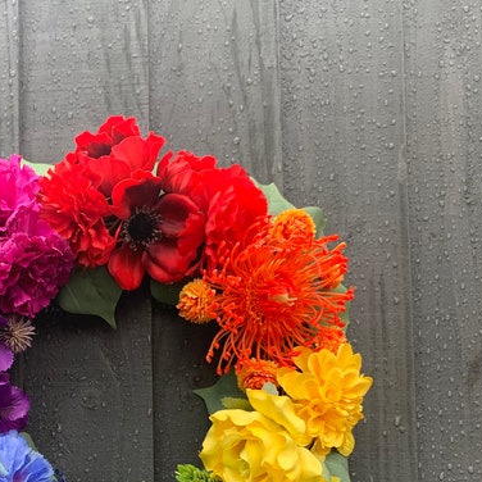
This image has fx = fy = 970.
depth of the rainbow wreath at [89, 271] It's about 77.0 cm away.
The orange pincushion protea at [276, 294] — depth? 71.2 cm or so.
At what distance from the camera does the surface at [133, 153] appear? It's 73.1 cm away.
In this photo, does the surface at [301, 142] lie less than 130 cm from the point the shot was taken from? yep
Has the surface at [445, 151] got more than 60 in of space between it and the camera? nope
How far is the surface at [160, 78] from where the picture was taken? It's roughly 81.4 cm from the lens.
